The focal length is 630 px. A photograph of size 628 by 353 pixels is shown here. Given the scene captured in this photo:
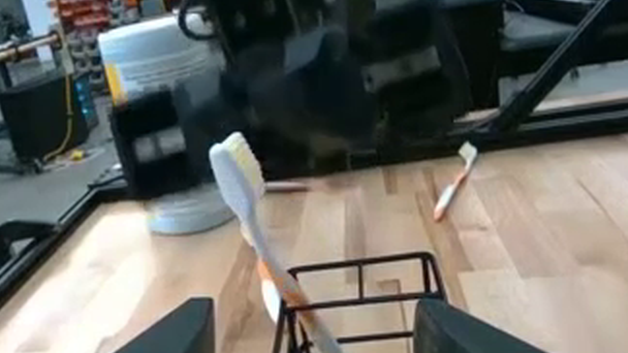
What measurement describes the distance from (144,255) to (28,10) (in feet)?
13.744

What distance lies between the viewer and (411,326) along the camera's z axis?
16.72 inches

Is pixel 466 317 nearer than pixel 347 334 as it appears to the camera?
Yes

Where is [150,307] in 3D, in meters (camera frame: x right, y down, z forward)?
(-0.136, 0.108, 0.503)

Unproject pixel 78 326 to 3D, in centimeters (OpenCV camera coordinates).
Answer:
(-19.3, 12.2, 49.0)

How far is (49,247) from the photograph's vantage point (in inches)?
24.97

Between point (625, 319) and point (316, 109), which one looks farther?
point (625, 319)

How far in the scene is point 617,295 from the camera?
1.408 feet

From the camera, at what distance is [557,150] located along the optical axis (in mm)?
667

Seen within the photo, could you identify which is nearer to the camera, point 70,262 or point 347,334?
point 347,334

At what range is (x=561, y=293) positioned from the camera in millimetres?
440

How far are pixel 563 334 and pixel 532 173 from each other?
25.4cm

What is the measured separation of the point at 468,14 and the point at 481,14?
19 mm

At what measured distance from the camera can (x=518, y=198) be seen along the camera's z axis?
583mm

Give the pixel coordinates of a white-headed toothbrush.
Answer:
(266, 247)

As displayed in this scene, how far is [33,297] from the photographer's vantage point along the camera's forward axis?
547 mm

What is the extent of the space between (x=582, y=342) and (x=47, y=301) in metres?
0.426

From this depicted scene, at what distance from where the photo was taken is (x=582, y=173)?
609 mm
